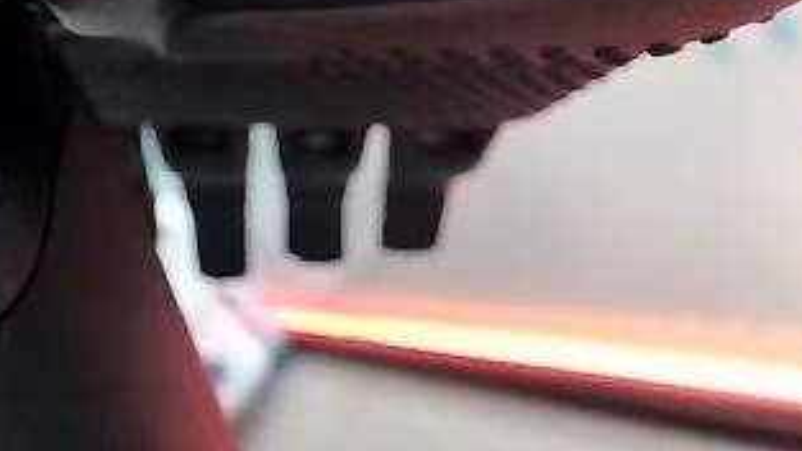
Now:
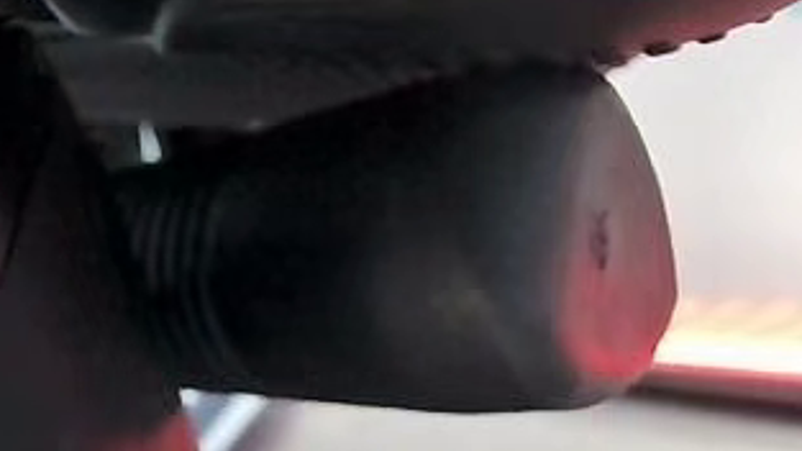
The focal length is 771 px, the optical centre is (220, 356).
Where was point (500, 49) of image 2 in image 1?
on the gripper
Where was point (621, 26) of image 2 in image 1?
on the gripper
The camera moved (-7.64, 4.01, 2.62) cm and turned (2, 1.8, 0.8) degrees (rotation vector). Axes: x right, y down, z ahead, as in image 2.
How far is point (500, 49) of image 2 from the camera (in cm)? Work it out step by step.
Same point in image 1: it moves with the camera, so can't triangulate
Depth ≈ 6.1 cm
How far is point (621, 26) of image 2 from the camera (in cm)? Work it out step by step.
Same point in image 1: it moves with the camera, so can't triangulate
Depth ≈ 5.8 cm
